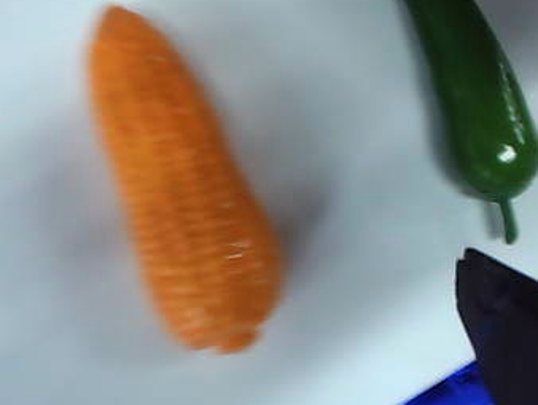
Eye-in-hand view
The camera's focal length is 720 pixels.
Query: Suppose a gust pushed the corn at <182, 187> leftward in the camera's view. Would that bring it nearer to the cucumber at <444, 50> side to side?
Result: no
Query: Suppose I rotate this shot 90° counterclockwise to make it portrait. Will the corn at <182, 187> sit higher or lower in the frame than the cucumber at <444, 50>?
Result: lower
